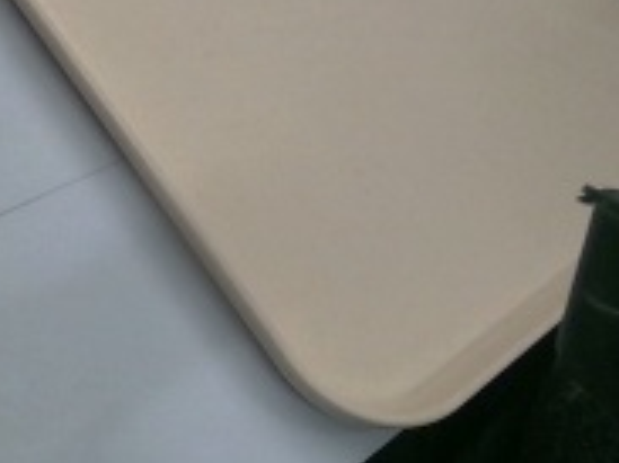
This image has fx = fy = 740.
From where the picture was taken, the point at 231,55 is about 0.24m away.
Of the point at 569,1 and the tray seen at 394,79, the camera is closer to the tray seen at 394,79.
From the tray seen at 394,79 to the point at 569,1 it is 0.11m.
